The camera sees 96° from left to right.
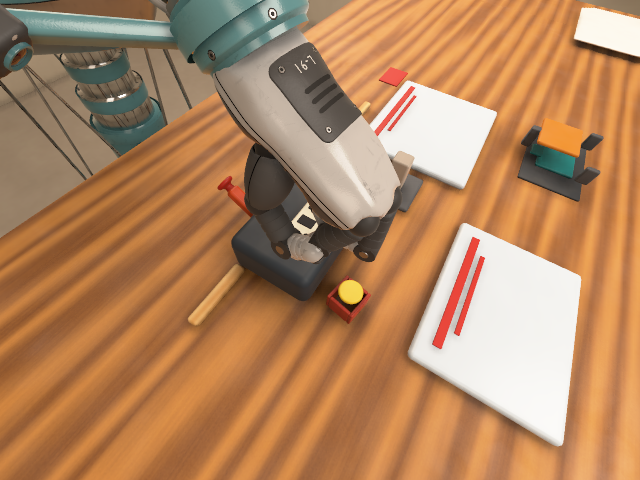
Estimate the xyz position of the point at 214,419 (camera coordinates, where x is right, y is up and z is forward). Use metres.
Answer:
(-0.096, -0.163, 0.261)

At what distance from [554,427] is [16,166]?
2.09 meters

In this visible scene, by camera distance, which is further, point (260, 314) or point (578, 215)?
point (578, 215)

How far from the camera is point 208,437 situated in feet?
0.83

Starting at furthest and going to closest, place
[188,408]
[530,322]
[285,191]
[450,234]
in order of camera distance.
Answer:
[450,234], [530,322], [188,408], [285,191]

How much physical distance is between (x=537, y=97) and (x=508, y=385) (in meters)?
0.57

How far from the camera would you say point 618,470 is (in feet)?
0.84

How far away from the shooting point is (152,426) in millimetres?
256

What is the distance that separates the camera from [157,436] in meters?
0.25

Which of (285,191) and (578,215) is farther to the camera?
(578,215)

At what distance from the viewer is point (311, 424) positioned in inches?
10.36

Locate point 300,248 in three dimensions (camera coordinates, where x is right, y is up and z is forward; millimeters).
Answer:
(-12, -5, 184)

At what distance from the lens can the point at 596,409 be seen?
28.2 centimetres

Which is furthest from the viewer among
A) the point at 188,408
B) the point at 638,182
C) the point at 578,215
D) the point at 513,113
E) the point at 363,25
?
the point at 363,25

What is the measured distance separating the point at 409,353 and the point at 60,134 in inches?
79.83

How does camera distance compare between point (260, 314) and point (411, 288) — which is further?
point (411, 288)

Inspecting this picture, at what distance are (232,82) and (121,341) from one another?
29.0cm

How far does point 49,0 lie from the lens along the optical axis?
438mm

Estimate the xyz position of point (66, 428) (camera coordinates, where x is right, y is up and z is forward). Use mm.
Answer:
(-222, -165, 252)

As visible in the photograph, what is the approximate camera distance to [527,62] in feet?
2.12

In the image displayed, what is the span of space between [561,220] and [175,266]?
0.52 meters

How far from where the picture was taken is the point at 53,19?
4.05 inches

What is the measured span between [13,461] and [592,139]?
2.610 ft
